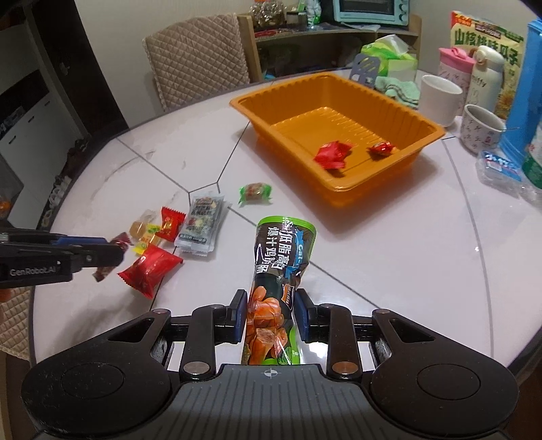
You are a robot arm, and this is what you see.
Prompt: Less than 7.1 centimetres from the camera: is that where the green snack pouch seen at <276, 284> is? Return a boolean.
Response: false

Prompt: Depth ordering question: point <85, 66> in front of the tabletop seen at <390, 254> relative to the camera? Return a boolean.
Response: false

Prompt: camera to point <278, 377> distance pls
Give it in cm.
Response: 5.5

